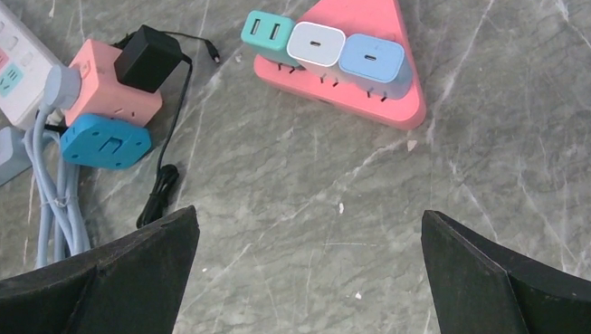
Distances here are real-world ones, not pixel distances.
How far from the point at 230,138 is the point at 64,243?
190 mm

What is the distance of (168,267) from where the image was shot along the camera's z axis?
0.417ft

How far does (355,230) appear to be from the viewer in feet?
0.994

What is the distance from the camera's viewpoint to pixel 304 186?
0.330 metres

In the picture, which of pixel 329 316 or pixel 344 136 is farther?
pixel 344 136

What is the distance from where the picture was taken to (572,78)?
0.276 m

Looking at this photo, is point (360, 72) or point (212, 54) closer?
point (360, 72)

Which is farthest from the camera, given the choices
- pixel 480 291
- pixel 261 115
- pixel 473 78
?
pixel 261 115

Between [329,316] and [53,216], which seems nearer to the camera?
[329,316]

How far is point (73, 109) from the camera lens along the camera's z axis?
351 millimetres

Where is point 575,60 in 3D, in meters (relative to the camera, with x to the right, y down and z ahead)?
(0.210, -0.081, 0.279)

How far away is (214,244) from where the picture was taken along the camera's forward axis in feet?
1.130

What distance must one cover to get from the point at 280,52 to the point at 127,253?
218 millimetres

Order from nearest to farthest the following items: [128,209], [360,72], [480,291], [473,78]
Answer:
1. [480,291]
2. [360,72]
3. [473,78]
4. [128,209]

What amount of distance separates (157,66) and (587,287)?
0.341 metres

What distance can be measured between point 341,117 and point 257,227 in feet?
0.387

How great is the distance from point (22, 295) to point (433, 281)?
0.112 m

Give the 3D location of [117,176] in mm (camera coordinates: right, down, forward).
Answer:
(-179, 10, 408)

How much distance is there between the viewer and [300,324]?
0.297 meters

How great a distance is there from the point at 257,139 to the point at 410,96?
0.144 m

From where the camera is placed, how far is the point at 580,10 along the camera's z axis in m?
0.287

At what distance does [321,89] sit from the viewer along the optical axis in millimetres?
312

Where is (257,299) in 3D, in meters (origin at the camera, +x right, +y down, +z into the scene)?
(-0.030, 0.105, 0.316)
